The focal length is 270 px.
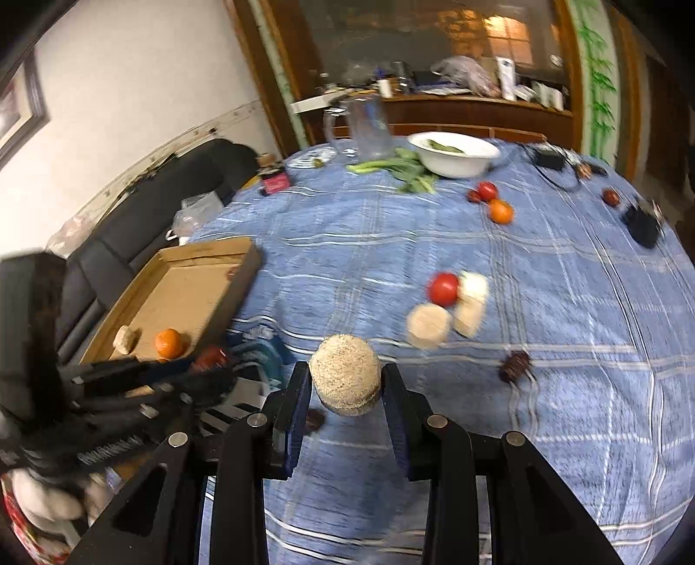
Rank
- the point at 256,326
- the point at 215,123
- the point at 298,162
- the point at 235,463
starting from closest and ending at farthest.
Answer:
the point at 235,463 → the point at 256,326 → the point at 298,162 → the point at 215,123

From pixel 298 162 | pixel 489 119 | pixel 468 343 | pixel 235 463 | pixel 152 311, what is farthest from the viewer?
pixel 489 119

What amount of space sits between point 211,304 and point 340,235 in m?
0.18

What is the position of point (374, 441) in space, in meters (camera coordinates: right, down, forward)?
(0.021, 0.095, 0.160)

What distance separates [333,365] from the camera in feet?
0.34

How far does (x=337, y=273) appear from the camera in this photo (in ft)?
0.93

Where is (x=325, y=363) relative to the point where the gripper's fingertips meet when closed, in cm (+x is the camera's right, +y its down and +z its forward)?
(-0.8, -1.1, -2.4)

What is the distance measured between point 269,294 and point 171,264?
237mm

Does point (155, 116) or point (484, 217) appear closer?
point (484, 217)

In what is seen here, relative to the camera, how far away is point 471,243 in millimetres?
268

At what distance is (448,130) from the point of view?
770mm

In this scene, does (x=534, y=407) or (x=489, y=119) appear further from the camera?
(x=489, y=119)

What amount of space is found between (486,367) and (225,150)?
1.43 meters

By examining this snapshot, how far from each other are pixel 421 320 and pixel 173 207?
47.62 inches

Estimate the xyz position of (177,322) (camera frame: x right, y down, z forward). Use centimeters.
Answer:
(-20.7, 2.9, 28.7)

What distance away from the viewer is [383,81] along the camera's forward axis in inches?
31.01

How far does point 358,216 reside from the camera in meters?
0.35

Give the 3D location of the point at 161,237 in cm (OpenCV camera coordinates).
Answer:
(-78.8, -27.2, 93.9)

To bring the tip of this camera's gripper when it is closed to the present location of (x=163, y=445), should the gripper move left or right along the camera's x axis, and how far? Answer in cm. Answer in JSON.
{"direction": "left", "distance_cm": 5.5}

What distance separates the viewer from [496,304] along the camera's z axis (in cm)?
20.8

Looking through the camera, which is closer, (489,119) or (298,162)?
(298,162)

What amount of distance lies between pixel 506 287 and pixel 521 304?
24 mm

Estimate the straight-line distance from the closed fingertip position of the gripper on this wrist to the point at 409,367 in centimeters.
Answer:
8.1

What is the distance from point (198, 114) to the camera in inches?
42.20

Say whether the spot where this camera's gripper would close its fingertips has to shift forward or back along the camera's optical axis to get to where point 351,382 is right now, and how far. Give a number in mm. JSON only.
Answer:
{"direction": "back", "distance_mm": 30}

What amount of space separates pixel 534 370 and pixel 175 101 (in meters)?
1.73

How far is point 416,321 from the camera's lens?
0.644 feet
